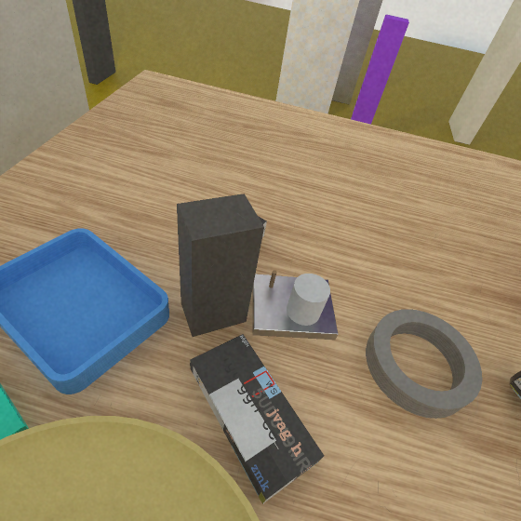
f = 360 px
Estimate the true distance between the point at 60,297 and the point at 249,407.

About 23 cm

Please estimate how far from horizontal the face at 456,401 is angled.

About 0 deg

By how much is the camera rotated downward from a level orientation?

About 47 deg

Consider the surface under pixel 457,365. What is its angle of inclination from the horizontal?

About 90 deg

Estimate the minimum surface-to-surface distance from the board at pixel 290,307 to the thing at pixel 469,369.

About 3 cm

